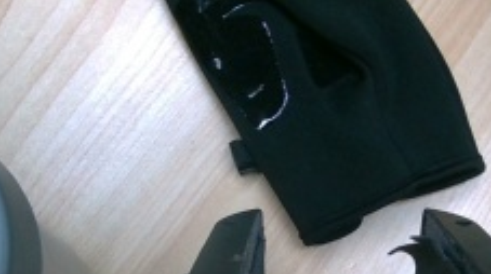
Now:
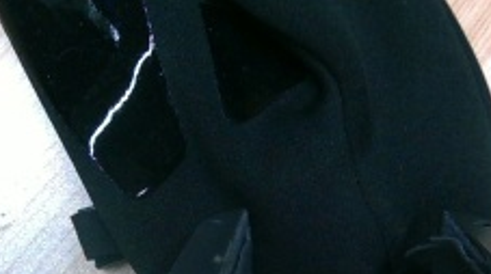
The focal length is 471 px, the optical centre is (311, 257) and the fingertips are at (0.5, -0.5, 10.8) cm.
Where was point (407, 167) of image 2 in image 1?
[415, 118]
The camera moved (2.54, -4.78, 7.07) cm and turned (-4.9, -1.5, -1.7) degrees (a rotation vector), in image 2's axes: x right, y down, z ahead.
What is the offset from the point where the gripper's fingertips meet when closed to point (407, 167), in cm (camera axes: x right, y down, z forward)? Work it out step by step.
In image 1: (415, 118)
Lens distortion: small
Corrected for the turn = (415, 118) rotated by (4.9, 1.5, 1.7) degrees = (436, 75)
Shift in y = 75 - 167 = -92 px
Pixels from centre = 75 - 257 = -182 px
Depth = (focal length * move down - pixels from centre * move ahead) / shift = (471 * (-4.78) - (-182) * 7.07) / (-92) = (-2251.38 - (-1286.74)) / (-92) = -964.64 / (-92) = 10.5 cm
Right of the camera = (x - centre x) * depth / focal length = (407 - 311) * 10.5 / 471 = 2.1 cm
Down from the camera = (y - centre y) * depth / focal length = (167 - 257) * 10.5 / 471 = -2.0 cm
From the fingertips = (right, down, depth) - fingertips = (2.1, -2.0, 10.5) - (0.5, -0.5, 10.8) = (1.6, -1.5, -0.3) cm
Is that point where the fingertips would close? maybe
